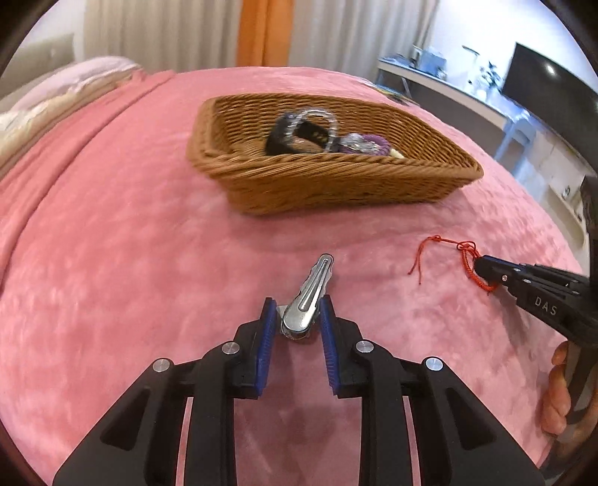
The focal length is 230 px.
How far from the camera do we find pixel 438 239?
0.607ft

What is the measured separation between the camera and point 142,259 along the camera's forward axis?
13.7 cm

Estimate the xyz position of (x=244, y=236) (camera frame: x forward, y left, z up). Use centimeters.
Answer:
(16.3, 3.9, 0.8)

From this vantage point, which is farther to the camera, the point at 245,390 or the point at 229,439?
the point at 245,390

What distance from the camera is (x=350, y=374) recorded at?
2.62 inches

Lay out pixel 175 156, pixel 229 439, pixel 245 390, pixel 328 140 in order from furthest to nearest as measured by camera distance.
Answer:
pixel 175 156 > pixel 328 140 > pixel 245 390 > pixel 229 439

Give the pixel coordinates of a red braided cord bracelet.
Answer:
[466,250]

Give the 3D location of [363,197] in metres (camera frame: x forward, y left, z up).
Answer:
(0.188, -0.054, 0.043)

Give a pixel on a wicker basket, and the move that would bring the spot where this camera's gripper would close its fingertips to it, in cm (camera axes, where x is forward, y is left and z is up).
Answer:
[336, 186], offset (3.3, -2.8, 7.9)

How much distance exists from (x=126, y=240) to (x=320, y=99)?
271 mm

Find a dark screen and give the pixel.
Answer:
(552,89)

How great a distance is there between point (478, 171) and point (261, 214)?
0.227m

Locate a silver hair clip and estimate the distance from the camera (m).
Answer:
(308,295), 0.123 m

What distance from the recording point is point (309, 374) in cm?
10.6

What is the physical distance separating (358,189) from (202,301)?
13.9cm

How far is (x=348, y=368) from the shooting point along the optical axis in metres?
0.069

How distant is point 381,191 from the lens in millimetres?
184

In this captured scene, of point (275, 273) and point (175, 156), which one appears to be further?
point (175, 156)

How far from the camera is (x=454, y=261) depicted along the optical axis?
0.562 ft

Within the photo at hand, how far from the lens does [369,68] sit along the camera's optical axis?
157.4 centimetres

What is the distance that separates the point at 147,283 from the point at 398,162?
19.2cm
